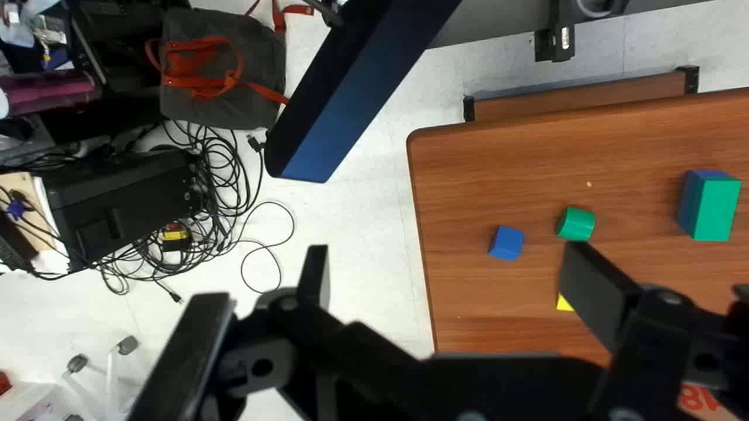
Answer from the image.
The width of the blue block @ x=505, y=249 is 3.3 cm.
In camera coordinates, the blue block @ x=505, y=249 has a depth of 50.8 cm.
